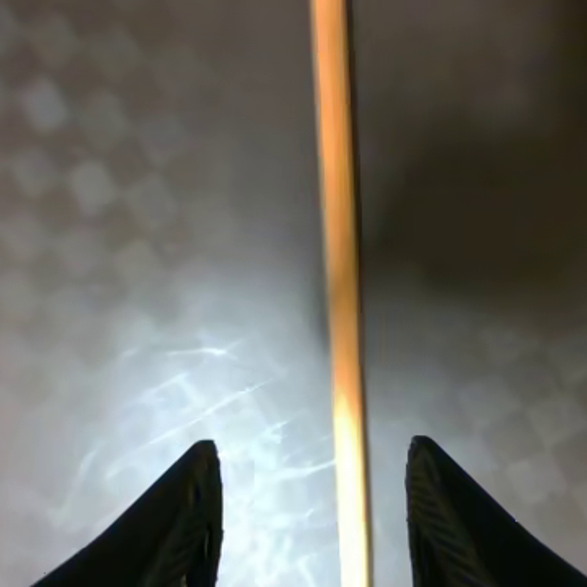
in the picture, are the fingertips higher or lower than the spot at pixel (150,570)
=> higher
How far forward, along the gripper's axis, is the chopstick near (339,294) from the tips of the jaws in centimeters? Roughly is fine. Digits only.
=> 5
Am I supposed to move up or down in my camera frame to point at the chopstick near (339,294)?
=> up
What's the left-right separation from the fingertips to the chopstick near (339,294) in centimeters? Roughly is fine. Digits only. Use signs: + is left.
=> -1
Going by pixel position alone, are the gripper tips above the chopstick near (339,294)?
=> no
